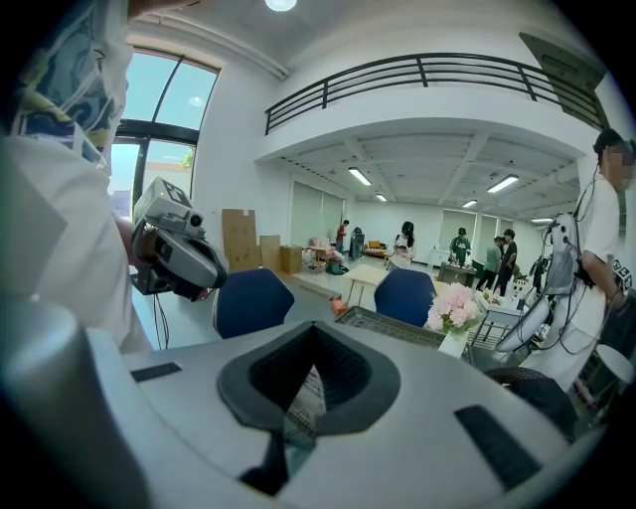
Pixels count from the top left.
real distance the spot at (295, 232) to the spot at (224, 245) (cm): 231
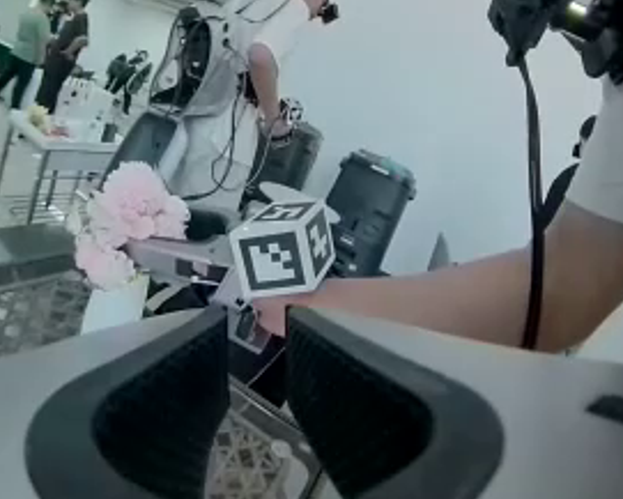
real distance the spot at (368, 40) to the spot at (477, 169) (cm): 163
